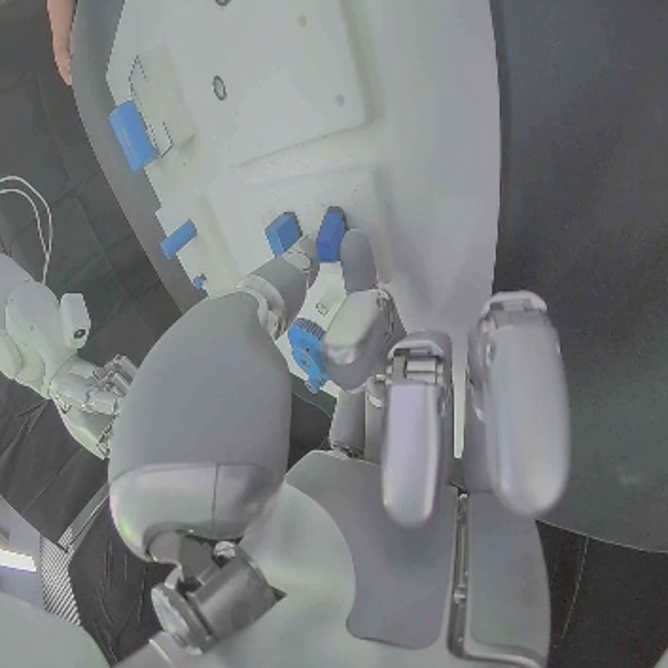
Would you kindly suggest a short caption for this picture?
Robot hand reaching over a pale work surface
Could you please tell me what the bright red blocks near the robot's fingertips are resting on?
The blocks near the fingertips are actually blue, and they rest on a pale, whitish surface.
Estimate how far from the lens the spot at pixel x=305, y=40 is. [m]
Approx. 0.076m
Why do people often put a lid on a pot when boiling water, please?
A lid traps heat and steam, so the water comes to a boil faster.
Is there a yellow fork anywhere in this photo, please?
No, there isn't.
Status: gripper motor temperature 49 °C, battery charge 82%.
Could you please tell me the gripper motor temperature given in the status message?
49 °C
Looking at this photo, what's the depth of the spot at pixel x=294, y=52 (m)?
Approx. 0.081m
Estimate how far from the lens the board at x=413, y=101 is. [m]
Approx. 0.078m
